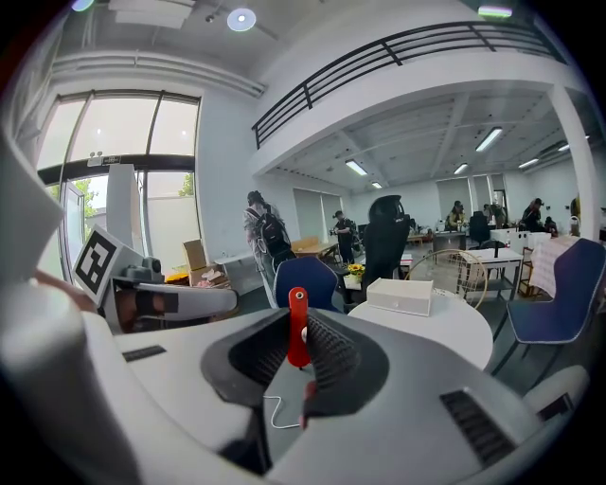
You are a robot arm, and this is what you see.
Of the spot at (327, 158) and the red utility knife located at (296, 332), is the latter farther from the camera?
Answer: No.
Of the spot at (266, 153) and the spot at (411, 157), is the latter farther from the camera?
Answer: Yes.
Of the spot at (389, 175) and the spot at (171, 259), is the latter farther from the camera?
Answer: No.
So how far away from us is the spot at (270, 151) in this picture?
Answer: 241 cm.
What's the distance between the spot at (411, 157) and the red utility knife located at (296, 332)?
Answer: 489 cm.
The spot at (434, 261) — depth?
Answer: 273 cm.
